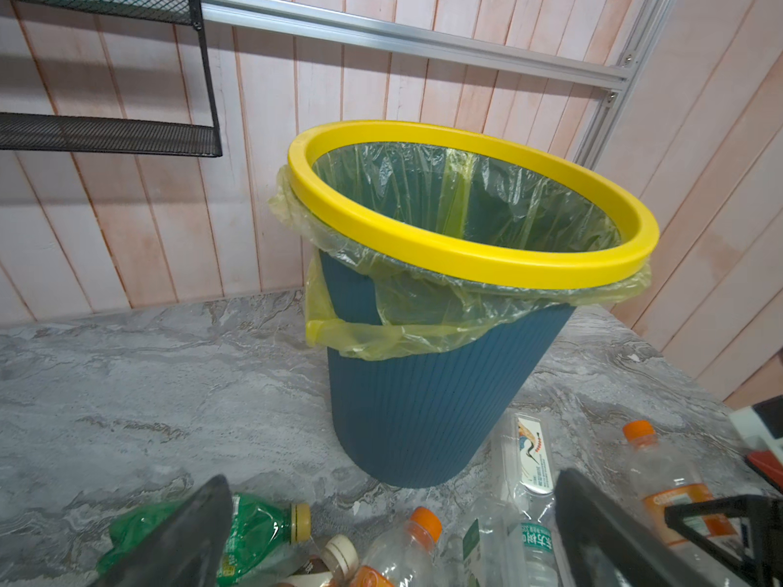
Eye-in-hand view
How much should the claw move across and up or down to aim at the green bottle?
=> The offset is 111 mm to the left and 215 mm down.
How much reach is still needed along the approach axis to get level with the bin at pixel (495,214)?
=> About 315 mm, forward only.
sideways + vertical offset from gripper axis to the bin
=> 122 mm to the right and 4 mm up in the gripper's frame.
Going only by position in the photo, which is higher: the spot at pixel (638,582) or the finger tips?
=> In the photo, the finger tips appear higher than the spot at pixel (638,582).
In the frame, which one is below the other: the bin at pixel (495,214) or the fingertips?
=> In the frame, the fingertips are below the bin at pixel (495,214).
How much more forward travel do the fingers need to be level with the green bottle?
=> Approx. 122 mm.
